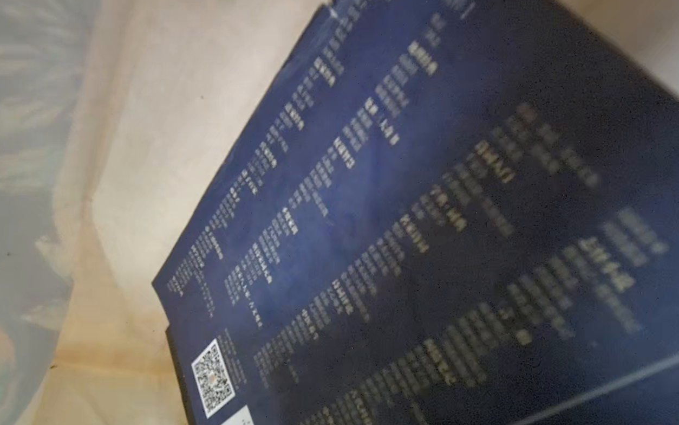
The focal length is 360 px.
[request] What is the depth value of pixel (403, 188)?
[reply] approx. 98 mm
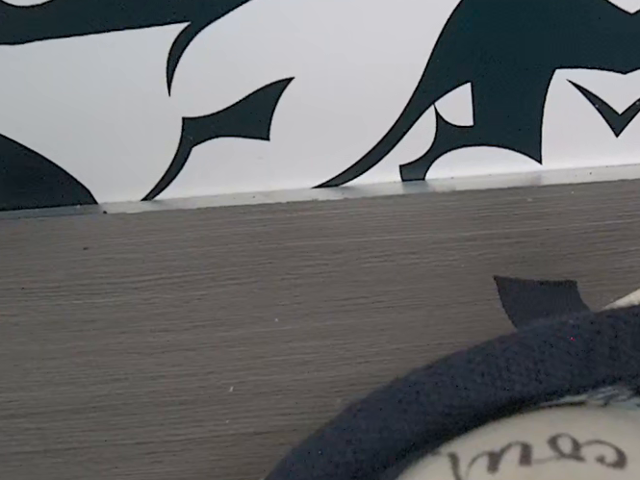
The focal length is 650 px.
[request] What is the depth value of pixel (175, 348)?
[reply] approx. 476 mm
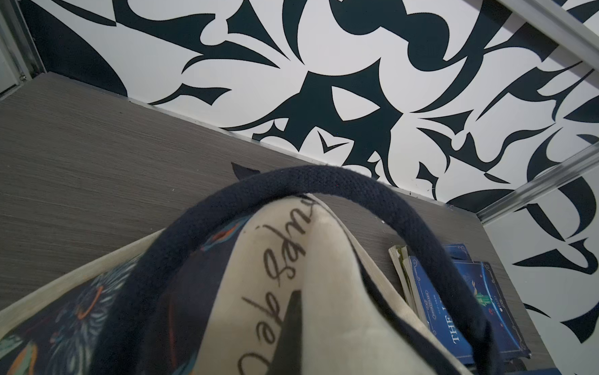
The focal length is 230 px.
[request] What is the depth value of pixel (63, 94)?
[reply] approx. 399 mm
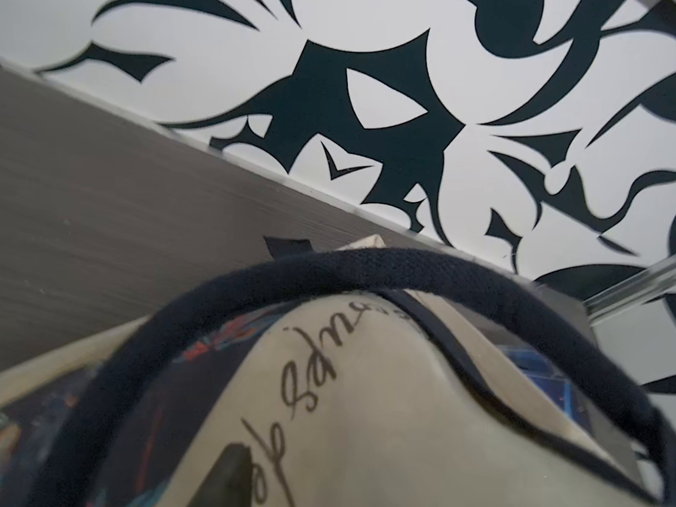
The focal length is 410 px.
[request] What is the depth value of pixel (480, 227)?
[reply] approx. 682 mm
